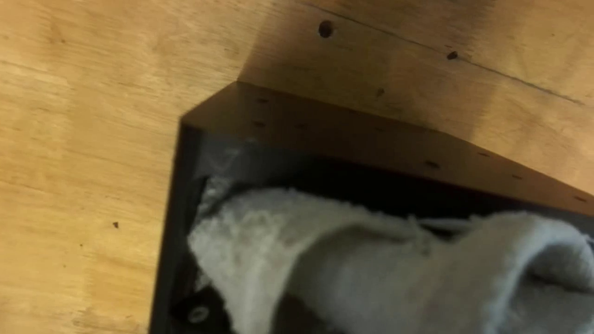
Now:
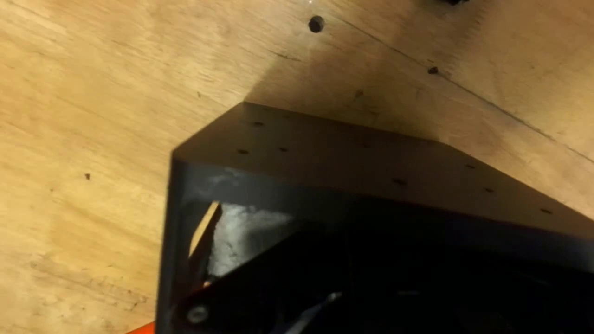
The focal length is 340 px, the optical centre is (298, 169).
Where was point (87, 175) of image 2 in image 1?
[115, 224]
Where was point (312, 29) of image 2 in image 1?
[322, 35]
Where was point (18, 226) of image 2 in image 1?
[53, 286]
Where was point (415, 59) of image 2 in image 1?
[432, 47]
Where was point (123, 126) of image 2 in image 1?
[143, 168]
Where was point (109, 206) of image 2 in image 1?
[143, 250]
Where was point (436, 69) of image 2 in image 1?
[455, 53]
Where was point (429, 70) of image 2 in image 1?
[448, 56]
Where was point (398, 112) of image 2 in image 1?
[422, 103]
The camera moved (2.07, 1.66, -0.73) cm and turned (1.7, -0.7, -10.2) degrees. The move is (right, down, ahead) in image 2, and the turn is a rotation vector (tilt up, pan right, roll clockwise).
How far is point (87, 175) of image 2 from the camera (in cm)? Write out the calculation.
Same point in image 1: (115, 224)
Lens distortion: small
Corrected for the turn = (115, 224) rotated by (-1.7, 0.7, 10.2) degrees = (112, 201)
Shift in y = 201 - 175 = 26 px
Pixels from centre = 201 - 169 = 32 px
Depth = (focal length · move down - pixels from centre · move ahead) / shift = (340 · 1.66 - 32 · (-0.73)) / 26 = (564.4 - (-23.36)) / 26 = 587.76 / 26 = 22.6 cm
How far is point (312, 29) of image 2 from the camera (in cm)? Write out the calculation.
Same point in image 1: (322, 35)
Lens distortion: small
Corrected for the turn = (322, 35) rotated by (-1.7, 0.7, 10.2) degrees = (348, 53)
Shift in x = 348 - 312 = 36 px
Pixels from centre = 348 - 298 = 50 px
Depth = (focal length · move right - pixels from centre · move ahead) / shift = (340 · 2.07 - 50 · (-0.73)) / 36 = (703.8 - (-36.5)) / 36 = 740.3 / 36 = 20.6 cm
